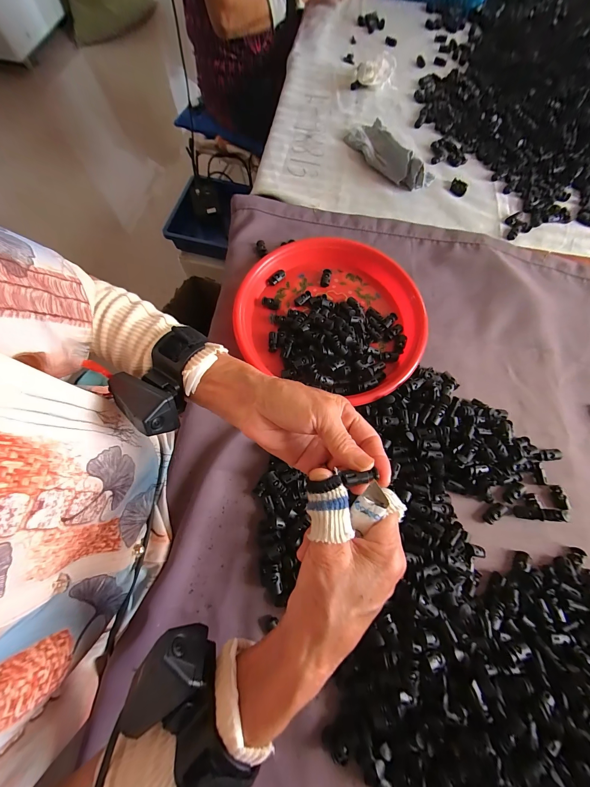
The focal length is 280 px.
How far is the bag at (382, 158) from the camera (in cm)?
49.9
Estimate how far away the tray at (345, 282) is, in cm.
39.4
